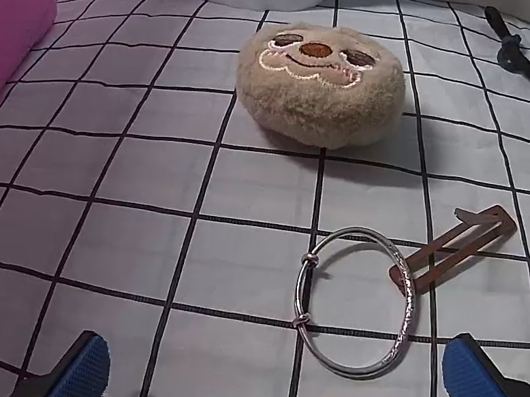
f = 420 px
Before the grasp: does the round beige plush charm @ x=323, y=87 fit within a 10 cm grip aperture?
yes
